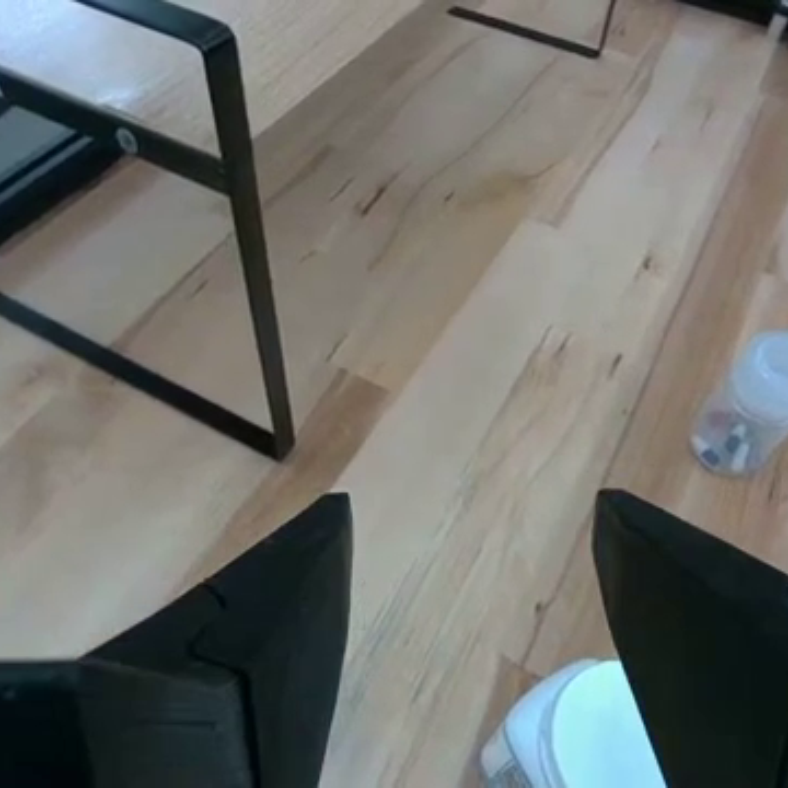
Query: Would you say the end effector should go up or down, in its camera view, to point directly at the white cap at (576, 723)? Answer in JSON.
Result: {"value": "down"}
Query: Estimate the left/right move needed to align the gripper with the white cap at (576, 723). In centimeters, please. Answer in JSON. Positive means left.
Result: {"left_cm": -3.1}
